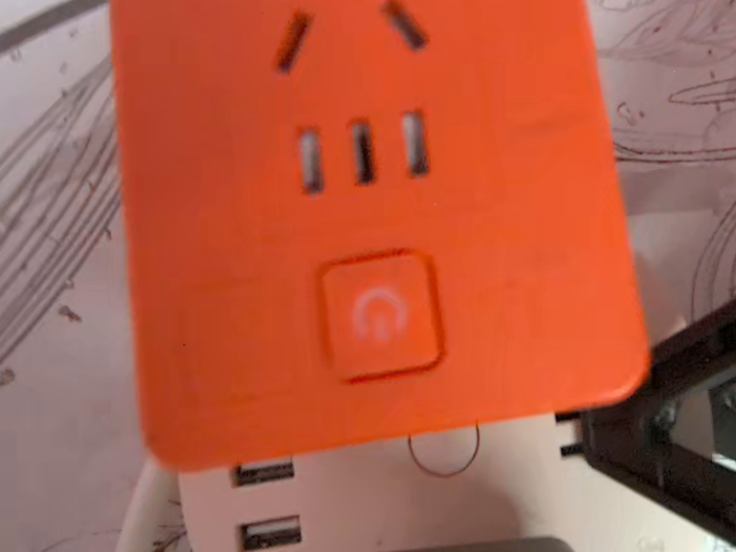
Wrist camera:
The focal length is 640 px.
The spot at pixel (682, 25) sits 0.160 metres from the camera.
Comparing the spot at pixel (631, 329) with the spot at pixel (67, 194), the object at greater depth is the spot at pixel (67, 194).
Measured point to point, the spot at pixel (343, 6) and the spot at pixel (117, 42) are 0.028 metres apart.
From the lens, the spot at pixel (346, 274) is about 0.074 metres away.
